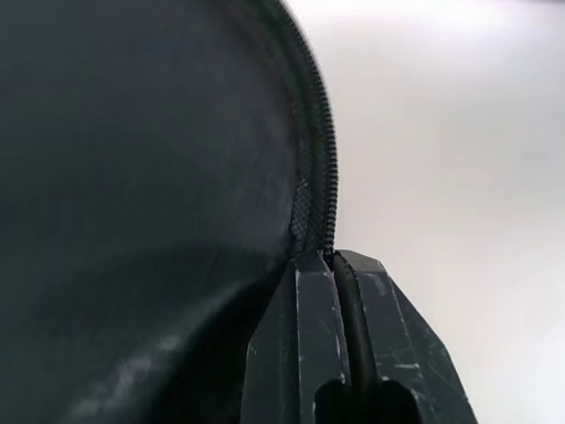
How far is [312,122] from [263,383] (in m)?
0.072

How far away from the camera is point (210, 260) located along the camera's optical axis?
9.9cm

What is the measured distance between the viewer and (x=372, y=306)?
69mm

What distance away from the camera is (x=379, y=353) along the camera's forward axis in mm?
61

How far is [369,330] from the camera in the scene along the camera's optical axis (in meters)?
0.065

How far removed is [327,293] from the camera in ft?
0.232

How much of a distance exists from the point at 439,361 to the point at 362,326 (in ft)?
0.041

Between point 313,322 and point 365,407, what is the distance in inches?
0.55

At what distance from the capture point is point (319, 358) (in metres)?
0.060

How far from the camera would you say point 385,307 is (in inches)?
2.75

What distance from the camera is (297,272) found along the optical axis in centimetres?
7.7

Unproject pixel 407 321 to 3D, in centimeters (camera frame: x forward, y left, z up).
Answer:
(6.8, -2.0, -1.8)

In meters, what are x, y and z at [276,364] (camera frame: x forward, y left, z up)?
(0.061, 0.001, -0.022)

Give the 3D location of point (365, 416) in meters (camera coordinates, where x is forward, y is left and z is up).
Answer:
(0.060, -0.012, -0.029)

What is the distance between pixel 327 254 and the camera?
94mm
